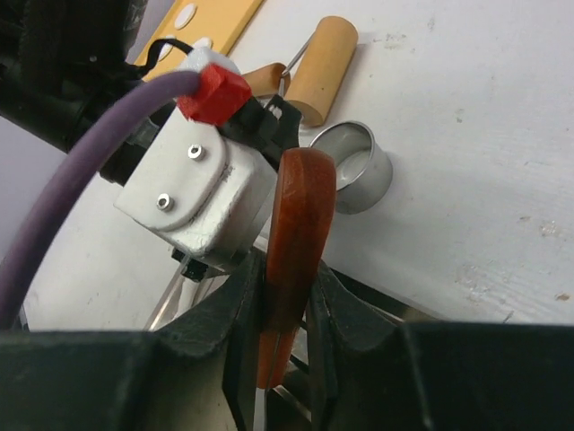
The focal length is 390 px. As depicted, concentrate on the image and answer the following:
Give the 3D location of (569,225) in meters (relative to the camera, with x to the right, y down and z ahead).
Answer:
(0.145, 0.005, 0.196)

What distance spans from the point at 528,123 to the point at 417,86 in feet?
0.303

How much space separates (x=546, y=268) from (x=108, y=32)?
0.235 m

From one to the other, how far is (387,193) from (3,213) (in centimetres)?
74.5

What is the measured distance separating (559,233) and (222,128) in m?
0.179

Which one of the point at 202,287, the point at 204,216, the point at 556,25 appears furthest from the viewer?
the point at 202,287

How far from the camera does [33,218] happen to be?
0.088m

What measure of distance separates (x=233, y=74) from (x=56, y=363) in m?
0.100

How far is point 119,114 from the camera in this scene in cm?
9.6

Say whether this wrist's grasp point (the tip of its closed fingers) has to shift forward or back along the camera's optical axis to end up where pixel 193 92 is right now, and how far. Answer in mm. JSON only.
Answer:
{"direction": "back", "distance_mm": 37}

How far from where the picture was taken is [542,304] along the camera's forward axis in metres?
0.189

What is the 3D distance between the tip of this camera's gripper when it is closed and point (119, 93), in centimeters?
12.4

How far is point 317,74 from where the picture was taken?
333 mm

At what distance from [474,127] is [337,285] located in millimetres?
199

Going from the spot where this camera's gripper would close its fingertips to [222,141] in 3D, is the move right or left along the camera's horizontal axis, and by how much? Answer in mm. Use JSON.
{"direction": "left", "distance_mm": 21}

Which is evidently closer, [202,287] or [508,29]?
[508,29]

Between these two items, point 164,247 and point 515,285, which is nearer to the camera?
point 515,285

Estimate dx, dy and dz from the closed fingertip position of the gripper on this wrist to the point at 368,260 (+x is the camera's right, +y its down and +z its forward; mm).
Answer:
(56, 12, 111)

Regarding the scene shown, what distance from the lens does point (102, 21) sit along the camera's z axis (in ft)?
0.529

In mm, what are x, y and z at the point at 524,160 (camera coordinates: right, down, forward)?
(139, -32, 224)

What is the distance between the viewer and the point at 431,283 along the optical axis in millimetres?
227

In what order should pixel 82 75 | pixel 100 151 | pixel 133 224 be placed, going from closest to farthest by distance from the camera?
pixel 100 151
pixel 82 75
pixel 133 224

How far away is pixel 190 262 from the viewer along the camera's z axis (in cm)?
18.0

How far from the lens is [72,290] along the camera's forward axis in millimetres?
523

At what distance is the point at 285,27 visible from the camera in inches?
18.53

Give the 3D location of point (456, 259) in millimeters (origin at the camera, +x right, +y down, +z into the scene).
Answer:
(99, 25, 225)

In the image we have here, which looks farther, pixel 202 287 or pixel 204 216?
pixel 202 287
